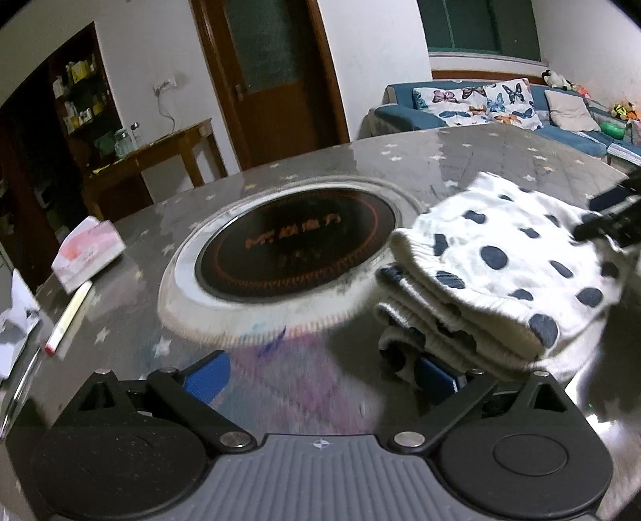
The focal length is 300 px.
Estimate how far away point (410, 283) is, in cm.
15.5
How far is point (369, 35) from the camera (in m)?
1.604
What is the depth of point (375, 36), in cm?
161.3
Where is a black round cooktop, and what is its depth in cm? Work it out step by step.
Pixel: (299, 241)
Endpoints: (195, 275), (393, 212)
Size in pixels = sqrt((393 - 195)^2 + (275 - 212)^2) = 208 px
Actual size ≈ 22.8 cm
Depth = focal length * actual size / size in pixels = 300 * 22.8 / 208 = 32.9 cm
